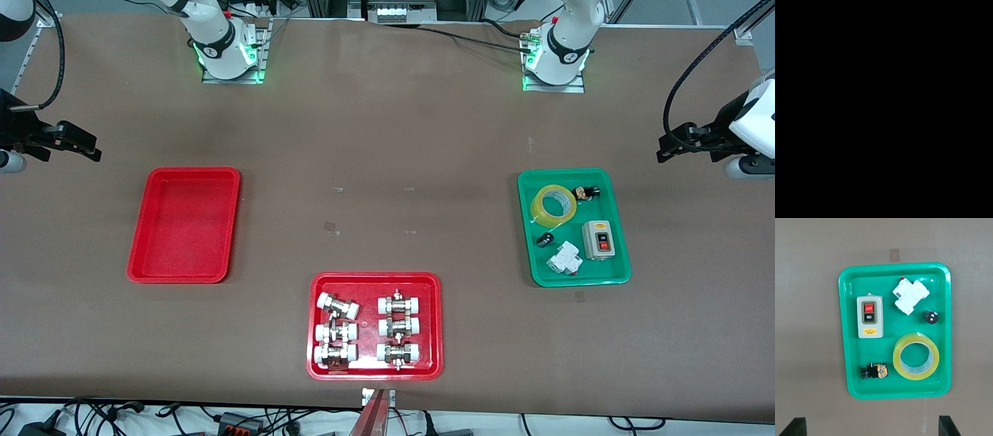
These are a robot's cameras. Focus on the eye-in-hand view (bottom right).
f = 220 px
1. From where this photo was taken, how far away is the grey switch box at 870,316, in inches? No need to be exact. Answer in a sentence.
The camera is separated from the grey switch box at 870,316 by 20 inches.
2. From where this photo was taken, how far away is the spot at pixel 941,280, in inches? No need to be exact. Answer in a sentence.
The camera is separated from the spot at pixel 941,280 by 21 inches.
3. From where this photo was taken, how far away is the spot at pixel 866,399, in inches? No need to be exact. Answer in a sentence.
The camera is separated from the spot at pixel 866,399 by 22 inches.
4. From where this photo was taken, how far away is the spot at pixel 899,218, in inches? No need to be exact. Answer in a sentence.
The camera is separated from the spot at pixel 899,218 by 21 inches.
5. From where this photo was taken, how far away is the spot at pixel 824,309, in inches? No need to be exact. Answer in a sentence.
The camera is separated from the spot at pixel 824,309 by 22 inches.
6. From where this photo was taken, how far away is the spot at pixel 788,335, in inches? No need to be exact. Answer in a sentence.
The camera is separated from the spot at pixel 788,335 by 23 inches.
